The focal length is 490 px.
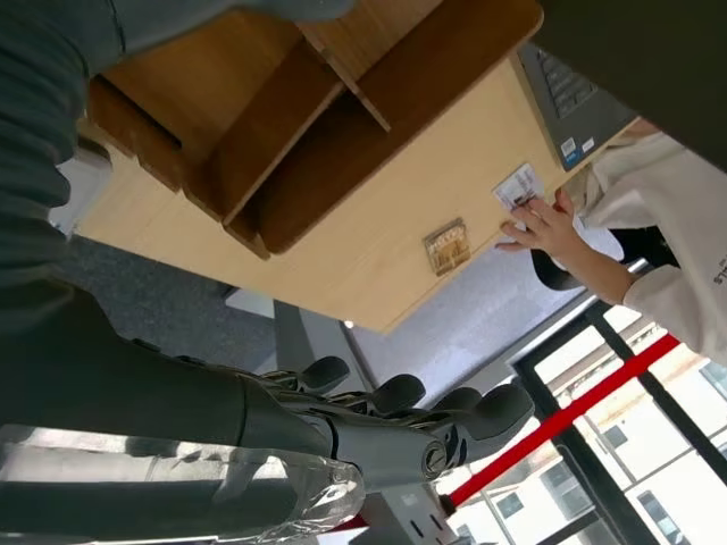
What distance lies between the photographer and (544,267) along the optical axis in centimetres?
109.4

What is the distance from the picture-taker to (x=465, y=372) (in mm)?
3517

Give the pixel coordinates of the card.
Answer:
(517, 186)

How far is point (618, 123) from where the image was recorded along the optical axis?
0.52m

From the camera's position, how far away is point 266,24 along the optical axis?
0.26m

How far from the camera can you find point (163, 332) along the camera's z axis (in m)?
1.67

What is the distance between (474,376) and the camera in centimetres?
356.7
